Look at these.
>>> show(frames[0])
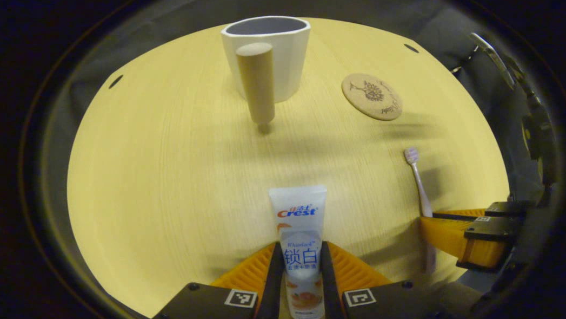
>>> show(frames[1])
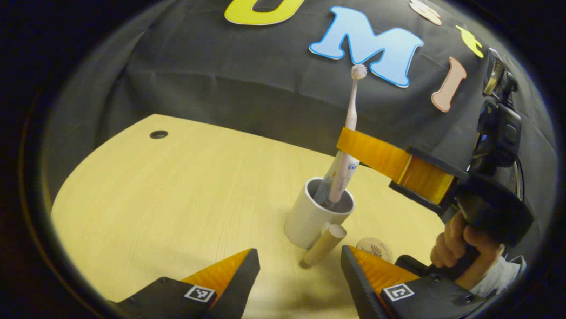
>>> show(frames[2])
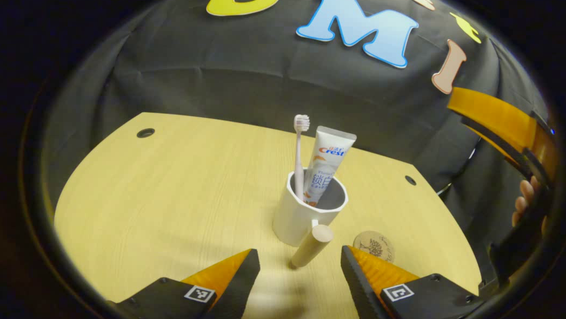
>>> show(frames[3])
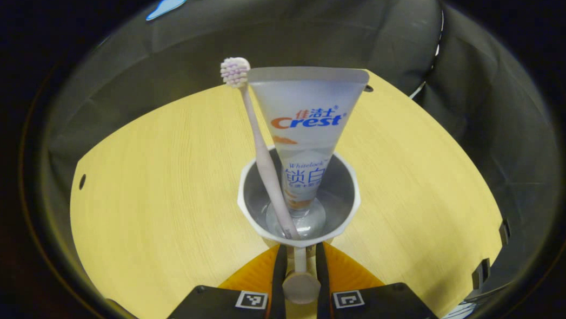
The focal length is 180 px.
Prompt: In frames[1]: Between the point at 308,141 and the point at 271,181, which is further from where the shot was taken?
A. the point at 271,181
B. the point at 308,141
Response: B.

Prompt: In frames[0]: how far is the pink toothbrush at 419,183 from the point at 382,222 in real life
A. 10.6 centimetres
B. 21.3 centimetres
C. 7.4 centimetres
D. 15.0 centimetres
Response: C.

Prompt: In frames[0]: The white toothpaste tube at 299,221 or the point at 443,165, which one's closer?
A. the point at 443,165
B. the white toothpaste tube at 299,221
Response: B.

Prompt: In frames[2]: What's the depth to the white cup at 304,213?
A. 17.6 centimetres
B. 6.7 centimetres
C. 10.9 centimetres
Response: A.

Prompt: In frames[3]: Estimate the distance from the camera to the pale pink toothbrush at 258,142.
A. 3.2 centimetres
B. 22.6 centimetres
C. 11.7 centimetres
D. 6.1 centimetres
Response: C.

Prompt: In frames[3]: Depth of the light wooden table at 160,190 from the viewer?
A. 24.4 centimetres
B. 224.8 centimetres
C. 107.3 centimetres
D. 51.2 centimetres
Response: A.

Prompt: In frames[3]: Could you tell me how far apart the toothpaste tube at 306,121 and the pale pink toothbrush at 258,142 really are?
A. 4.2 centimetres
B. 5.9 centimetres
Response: B.

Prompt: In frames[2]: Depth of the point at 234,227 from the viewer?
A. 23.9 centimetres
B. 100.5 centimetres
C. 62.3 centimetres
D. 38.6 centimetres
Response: A.

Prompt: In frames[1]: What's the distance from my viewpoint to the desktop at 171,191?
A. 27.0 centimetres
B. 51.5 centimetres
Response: A.

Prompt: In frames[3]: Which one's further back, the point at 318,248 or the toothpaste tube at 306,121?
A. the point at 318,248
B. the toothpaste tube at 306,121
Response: A.

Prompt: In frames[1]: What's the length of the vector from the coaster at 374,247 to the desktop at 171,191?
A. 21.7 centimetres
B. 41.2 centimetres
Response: B.

